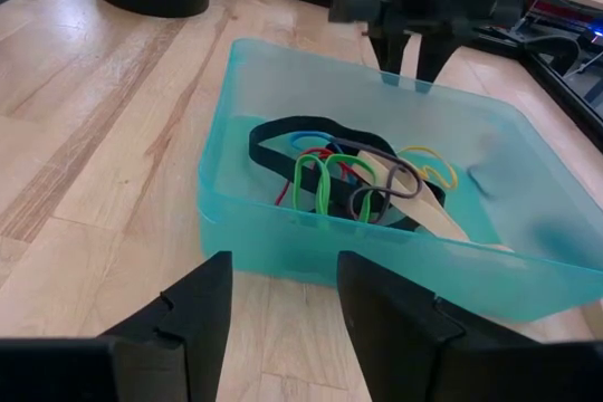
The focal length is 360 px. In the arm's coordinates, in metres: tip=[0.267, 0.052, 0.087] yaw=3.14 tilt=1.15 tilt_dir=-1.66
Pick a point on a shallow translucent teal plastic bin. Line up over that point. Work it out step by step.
Shallow translucent teal plastic bin: pixel (523, 208)
Spot straight below the gripper: (235, 381)
Offset right in the image ≈ 0.221 m
Offset up in the image ≈ 0.132 m
Image right, in the arm's axes = (cos(yaw), sin(yaw)) = (cos(3.14), sin(3.14)) = (-1.000, 0.002)
Image up, in the arm's axes = (-sin(yaw), cos(yaw)) = (-0.002, -1.000)
Move = offset right · image right + offset up · image up = 0.221 · (-1.000, 0.002) + 0.132 · (-0.002, -1.000) = (-0.221, -0.132) m
New position = tip + move = (0.267, 0.052) + (-0.221, -0.132) = (0.046, -0.080) m
Distance to move = √((-0.221)² + (-0.132)²) = 0.257 m
Lined up already (within 0.02 m)? 0.257 ≥ 0.02, so no
